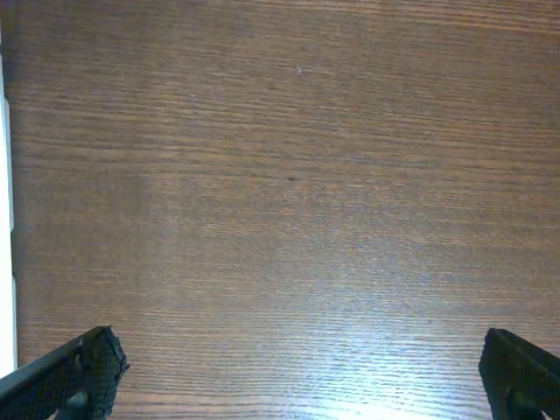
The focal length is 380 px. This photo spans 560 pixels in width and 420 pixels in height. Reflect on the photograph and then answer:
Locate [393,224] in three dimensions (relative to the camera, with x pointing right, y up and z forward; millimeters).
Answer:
(74, -10, 243)

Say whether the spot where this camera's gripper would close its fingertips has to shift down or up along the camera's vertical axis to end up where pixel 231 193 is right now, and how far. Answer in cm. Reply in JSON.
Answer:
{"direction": "up", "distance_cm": 4.5}

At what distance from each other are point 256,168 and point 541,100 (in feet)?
0.64

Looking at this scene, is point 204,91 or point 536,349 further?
point 204,91

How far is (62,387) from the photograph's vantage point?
75 mm

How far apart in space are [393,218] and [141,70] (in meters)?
0.18

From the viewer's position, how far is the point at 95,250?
0.773 ft

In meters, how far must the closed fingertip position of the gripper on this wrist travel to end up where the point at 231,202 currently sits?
0.15

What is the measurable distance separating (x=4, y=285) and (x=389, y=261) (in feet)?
0.70

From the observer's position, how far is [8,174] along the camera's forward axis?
0.18m

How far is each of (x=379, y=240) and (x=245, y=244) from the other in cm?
8.7

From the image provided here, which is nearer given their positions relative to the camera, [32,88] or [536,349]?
[536,349]

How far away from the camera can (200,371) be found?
24.6 cm

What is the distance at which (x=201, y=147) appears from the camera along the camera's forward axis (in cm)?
23.3

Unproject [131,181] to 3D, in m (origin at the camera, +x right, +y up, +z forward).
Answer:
(-0.090, 0.017, 0.233)

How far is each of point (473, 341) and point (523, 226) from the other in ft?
0.28

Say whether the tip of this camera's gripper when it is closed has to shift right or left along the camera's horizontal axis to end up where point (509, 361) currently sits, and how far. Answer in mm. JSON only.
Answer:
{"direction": "right", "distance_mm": 46}

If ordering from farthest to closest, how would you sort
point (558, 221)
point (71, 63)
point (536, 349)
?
point (558, 221), point (71, 63), point (536, 349)

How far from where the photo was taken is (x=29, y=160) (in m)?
0.23

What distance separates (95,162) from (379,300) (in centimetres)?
19.8

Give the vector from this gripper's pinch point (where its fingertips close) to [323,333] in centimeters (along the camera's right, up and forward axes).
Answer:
(2.5, -4.6, 15.3)

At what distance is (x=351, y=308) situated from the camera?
24.7 cm

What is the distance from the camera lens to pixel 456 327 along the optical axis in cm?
25.2

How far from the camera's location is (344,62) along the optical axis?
233mm

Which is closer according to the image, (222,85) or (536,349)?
(536,349)

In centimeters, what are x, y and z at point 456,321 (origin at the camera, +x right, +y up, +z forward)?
(12.1, -7.6, 25.2)

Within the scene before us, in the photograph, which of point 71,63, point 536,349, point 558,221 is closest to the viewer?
point 536,349
